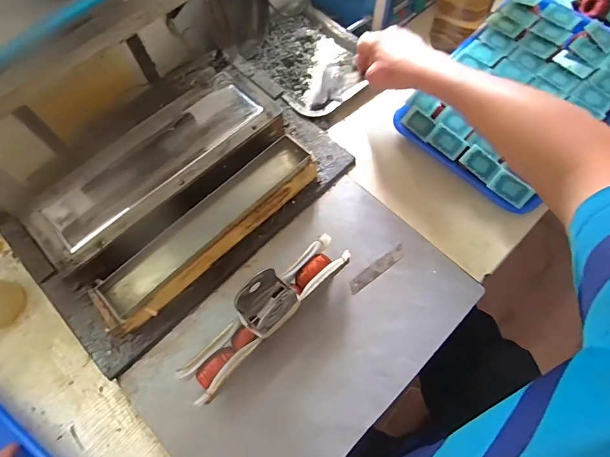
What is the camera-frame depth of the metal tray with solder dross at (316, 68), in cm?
63.9
